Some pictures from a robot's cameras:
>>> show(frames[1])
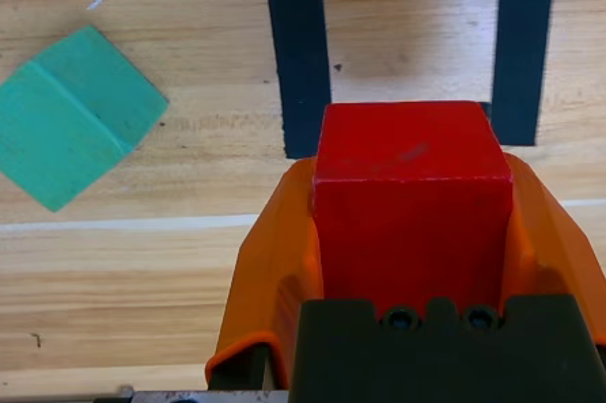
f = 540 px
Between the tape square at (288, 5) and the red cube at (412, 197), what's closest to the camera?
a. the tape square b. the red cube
b
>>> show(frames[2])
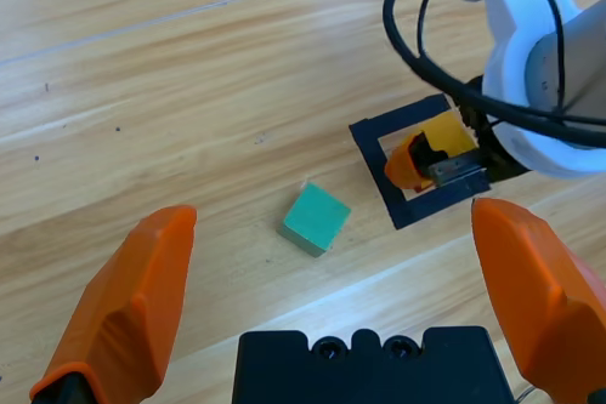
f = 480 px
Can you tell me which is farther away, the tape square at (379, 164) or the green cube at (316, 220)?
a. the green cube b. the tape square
b
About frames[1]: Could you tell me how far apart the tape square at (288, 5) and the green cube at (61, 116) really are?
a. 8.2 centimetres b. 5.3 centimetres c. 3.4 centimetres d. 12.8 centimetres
a
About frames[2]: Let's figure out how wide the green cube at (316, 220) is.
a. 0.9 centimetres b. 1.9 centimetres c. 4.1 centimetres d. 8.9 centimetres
c
